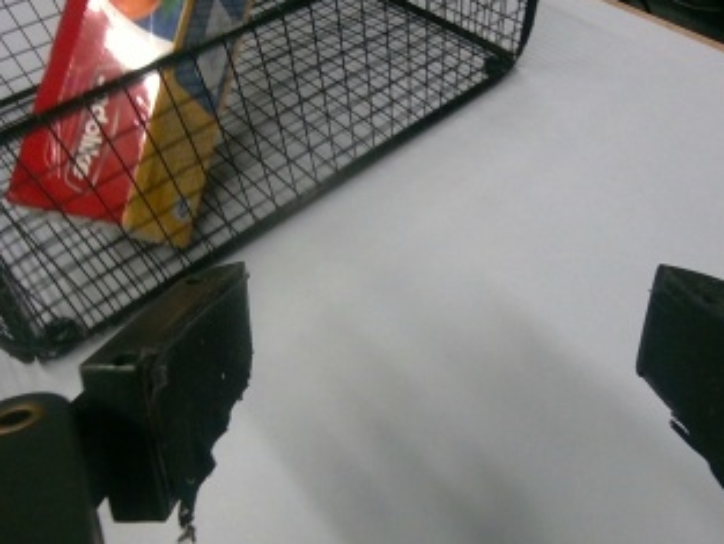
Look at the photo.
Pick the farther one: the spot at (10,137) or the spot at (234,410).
The spot at (234,410)

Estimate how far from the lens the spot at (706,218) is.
9.7 in

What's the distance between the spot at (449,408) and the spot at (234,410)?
3.4 in

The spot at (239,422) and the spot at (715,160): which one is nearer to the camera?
The spot at (239,422)

